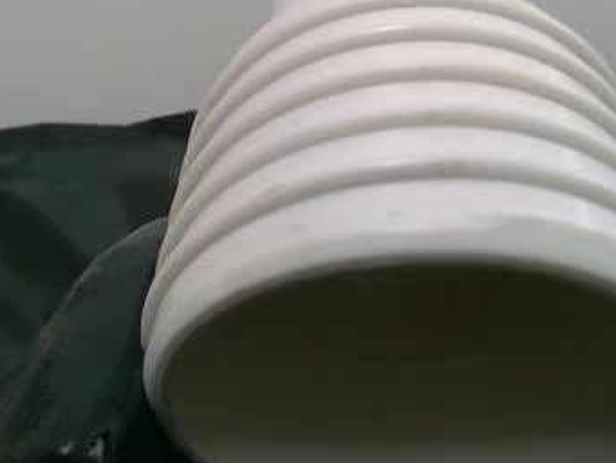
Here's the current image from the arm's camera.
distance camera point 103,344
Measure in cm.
6.4
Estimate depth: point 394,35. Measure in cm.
6.0
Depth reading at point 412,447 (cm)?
7.4
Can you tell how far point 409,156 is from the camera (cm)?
5.3
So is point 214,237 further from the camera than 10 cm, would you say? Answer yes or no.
No
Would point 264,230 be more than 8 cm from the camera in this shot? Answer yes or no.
No
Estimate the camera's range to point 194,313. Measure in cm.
5.7
